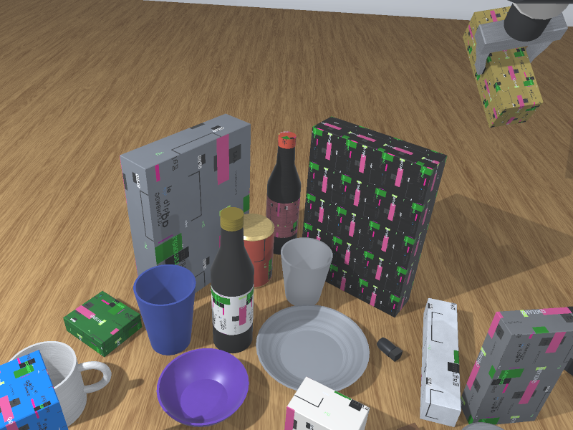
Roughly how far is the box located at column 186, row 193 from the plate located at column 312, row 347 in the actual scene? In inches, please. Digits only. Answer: 11.7
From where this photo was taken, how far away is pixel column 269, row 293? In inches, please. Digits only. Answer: 33.5
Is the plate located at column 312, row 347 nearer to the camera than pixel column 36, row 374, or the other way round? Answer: pixel column 36, row 374
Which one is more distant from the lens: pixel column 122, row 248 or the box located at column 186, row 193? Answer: pixel column 122, row 248
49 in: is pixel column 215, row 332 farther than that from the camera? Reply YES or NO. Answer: NO
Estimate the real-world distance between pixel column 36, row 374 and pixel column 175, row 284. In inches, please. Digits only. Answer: 11.3
